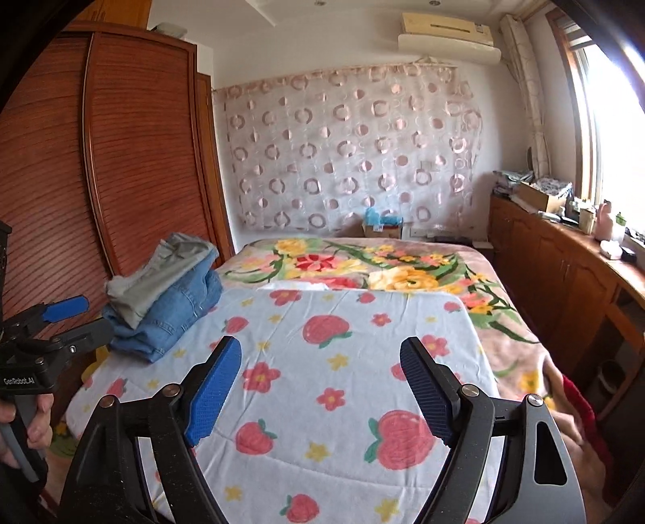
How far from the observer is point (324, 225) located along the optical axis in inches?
86.85

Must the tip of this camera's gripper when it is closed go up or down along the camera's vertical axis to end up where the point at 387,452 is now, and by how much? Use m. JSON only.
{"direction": "down", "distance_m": 0.145}

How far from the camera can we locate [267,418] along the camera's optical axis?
10.15 inches

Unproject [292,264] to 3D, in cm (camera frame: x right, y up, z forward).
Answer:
(-13.9, 5.9, 128.0)

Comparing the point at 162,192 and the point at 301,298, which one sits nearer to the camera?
the point at 301,298

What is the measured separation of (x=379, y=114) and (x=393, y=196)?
70.6 cm

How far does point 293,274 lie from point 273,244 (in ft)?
1.28

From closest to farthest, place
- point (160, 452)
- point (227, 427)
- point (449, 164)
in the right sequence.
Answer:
1. point (160, 452)
2. point (227, 427)
3. point (449, 164)

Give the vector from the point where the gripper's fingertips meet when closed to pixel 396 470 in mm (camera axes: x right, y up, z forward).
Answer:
(74, -155, 54)

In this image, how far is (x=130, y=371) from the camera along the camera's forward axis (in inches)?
12.63

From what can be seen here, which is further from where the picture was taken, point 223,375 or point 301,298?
point 301,298

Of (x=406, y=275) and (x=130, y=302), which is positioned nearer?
(x=130, y=302)

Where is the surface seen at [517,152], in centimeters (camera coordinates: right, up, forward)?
(169.3, 105.8, 143.6)

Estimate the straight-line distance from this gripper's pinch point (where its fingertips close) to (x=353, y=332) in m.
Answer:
0.27

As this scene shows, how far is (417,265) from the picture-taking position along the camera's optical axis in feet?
3.82

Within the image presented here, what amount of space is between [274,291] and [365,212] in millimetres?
1723

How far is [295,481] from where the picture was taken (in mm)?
187

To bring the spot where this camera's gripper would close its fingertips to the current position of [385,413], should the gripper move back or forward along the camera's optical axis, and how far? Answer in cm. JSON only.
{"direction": "forward", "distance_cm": 12.0}

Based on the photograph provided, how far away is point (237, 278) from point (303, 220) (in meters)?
1.24

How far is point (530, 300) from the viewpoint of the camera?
118.4 cm

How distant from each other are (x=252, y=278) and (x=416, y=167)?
5.061ft

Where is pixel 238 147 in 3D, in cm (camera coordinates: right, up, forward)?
(-75.2, 119.1, 201.7)

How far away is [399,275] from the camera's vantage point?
1090 millimetres

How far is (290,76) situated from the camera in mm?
1624

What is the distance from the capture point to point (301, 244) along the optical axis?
1.50 metres

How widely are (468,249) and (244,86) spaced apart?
2265 mm

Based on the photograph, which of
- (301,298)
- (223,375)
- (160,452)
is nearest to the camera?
(160,452)
